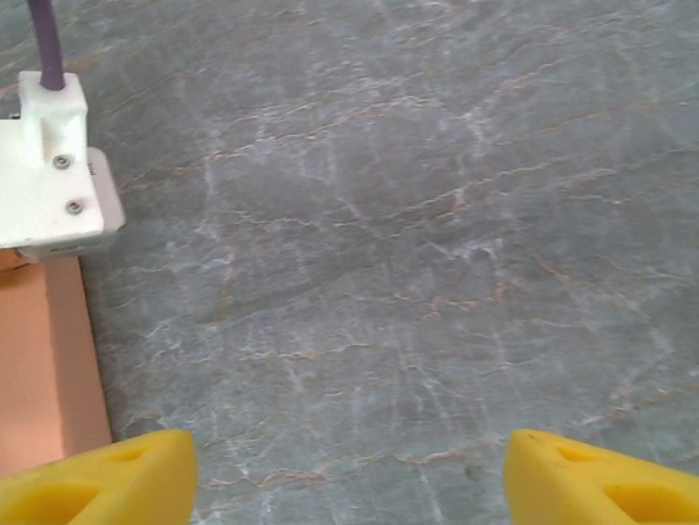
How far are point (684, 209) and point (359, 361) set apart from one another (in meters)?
0.172

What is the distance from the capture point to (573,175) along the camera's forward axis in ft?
0.810

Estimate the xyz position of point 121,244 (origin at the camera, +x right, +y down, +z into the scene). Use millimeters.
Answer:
(-126, -10, 271)

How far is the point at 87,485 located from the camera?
70 mm

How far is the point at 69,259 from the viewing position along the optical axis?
26.0 cm

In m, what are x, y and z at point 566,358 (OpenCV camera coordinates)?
(0.099, 0.044, 0.224)

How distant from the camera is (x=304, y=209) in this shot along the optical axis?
26.2 cm

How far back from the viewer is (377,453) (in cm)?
22.4

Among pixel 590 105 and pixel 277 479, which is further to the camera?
pixel 590 105

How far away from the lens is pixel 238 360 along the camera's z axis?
0.801 feet

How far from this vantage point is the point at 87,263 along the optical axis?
27.0 cm

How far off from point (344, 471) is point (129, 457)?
0.162m

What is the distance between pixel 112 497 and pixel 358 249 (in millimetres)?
193

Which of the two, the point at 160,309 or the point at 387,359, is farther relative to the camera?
the point at 160,309

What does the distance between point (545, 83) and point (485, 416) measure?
17.6 cm

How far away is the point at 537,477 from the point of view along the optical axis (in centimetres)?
7.9

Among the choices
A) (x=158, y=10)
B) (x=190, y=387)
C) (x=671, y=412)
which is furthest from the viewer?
(x=158, y=10)

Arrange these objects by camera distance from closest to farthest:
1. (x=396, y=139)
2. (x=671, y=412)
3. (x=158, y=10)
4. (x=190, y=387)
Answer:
(x=671, y=412)
(x=190, y=387)
(x=396, y=139)
(x=158, y=10)

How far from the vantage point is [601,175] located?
24.5cm

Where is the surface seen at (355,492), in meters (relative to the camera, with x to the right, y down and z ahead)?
(0.003, 0.104, 0.220)

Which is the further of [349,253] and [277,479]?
[349,253]

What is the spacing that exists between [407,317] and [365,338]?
2.2 centimetres

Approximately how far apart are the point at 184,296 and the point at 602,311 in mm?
206
